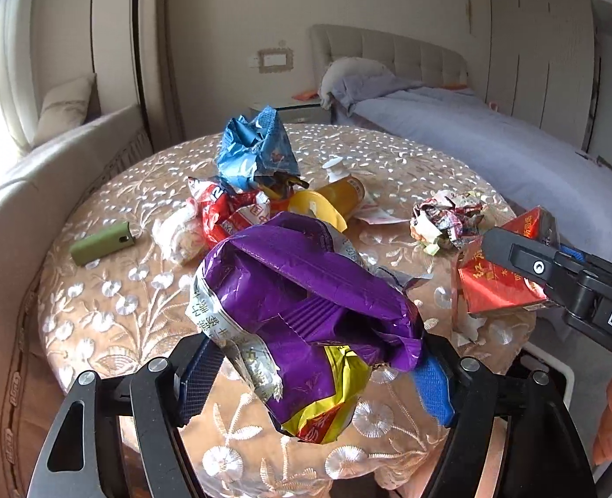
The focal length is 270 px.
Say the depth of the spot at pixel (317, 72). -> 1.733 m
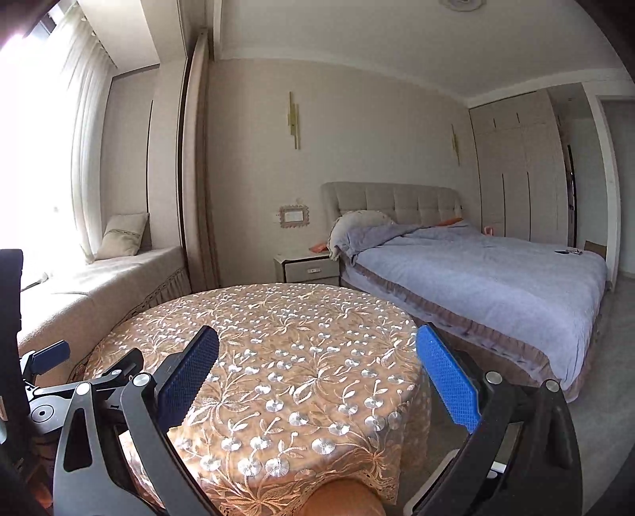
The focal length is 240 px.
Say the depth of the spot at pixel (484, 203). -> 2.995 m
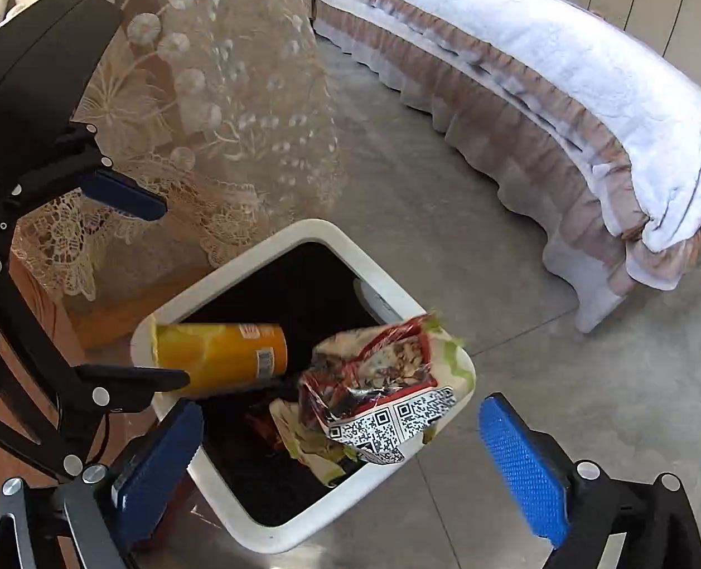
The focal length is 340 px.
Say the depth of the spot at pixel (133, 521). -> 0.053 m
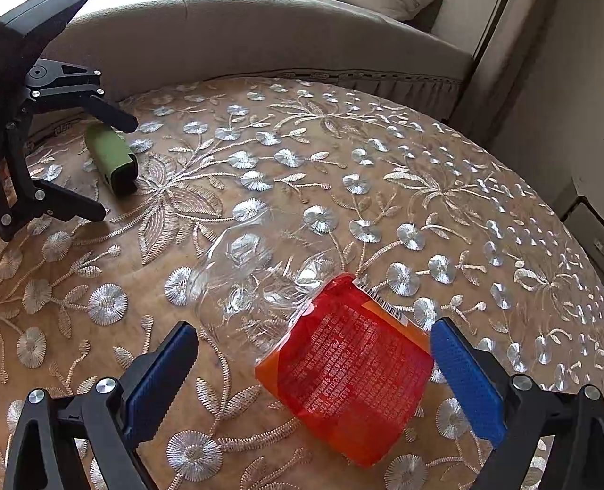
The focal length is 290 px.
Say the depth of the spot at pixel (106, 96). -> 0.248 m
